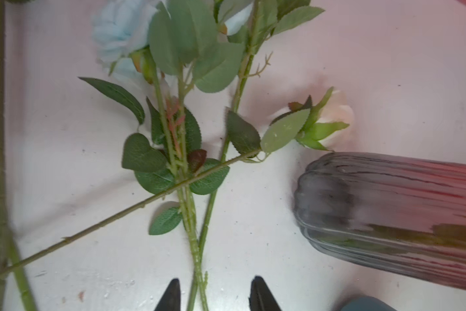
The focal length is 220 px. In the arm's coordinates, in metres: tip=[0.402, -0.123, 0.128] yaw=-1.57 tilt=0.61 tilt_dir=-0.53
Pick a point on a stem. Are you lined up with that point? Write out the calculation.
Stem: at (40, 254)
Spot straight below the gripper: (172, 232)
Error right in the image: about -0.100 m
Error up in the image: about -0.007 m
Image right, in the arm's axes = (cos(yaw), sin(yaw)) = (cos(-1.57), sin(-1.57)) = (0.001, -1.000)
Image up, in the arm's axes = (-sin(yaw), cos(yaw)) = (1.000, 0.001)
Move = error right * image right + error up * image up = -0.100 * (0.001, -1.000) + (-0.007) * (1.000, 0.001) = (-0.007, 0.100) m
Goal = tip + move = (0.402, -0.123) + (-0.007, 0.100) = (0.395, -0.023) m
Distance to move = sqrt((-0.007)^2 + 0.100^2) = 0.100 m
Lined up (within 0.02 m)? 0.100 >= 0.02, so no
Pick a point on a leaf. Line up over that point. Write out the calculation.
Leaf: at (285, 128)
Spot straight below the gripper: (172, 232)
Error right in the image: about 0.086 m
Error up in the image: about 0.085 m
Image right, in the arm's axes = (cos(yaw), sin(yaw)) = (cos(-1.57), sin(-1.57)) = (0.001, -1.000)
Image up, in the arm's axes = (-sin(yaw), cos(yaw)) = (1.000, 0.001)
Move = error right * image right + error up * image up = 0.086 * (0.001, -1.000) + 0.085 * (1.000, 0.001) = (0.085, -0.086) m
Goal = tip + move = (0.402, -0.123) + (0.085, -0.086) = (0.487, -0.209) m
Distance to move = sqrt(0.085^2 + (-0.086)^2) = 0.121 m
Lined up already (within 0.02 m)? 0.121 >= 0.02, so no
